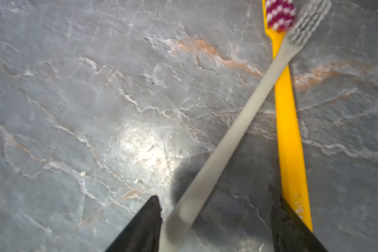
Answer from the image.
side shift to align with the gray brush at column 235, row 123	Right by 1.1cm.
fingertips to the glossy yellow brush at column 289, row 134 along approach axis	1.5cm.
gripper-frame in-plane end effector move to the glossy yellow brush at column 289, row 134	Right by 3.7cm, up by 3.2cm.
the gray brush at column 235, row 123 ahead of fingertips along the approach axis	2.3cm.
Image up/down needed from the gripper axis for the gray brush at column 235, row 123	Up.
